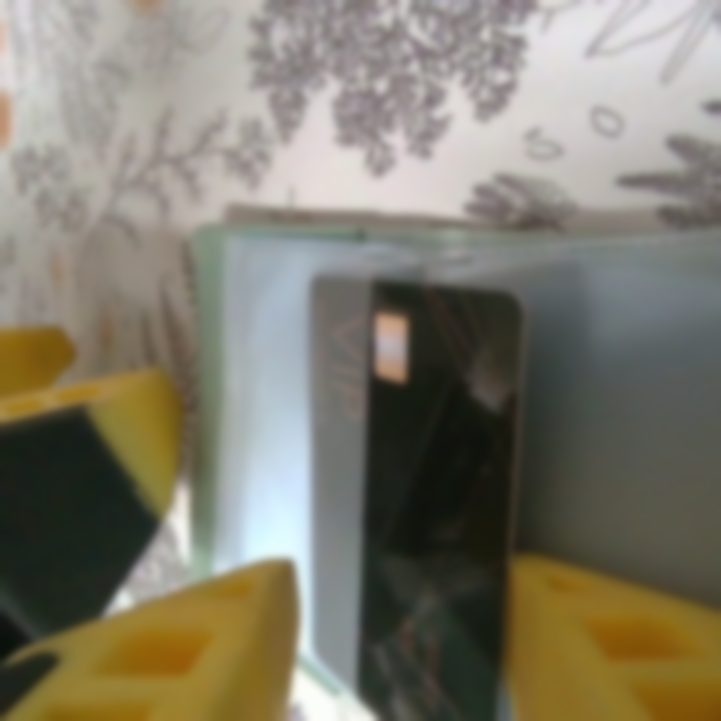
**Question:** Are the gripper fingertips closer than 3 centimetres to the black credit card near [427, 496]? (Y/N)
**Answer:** Y.

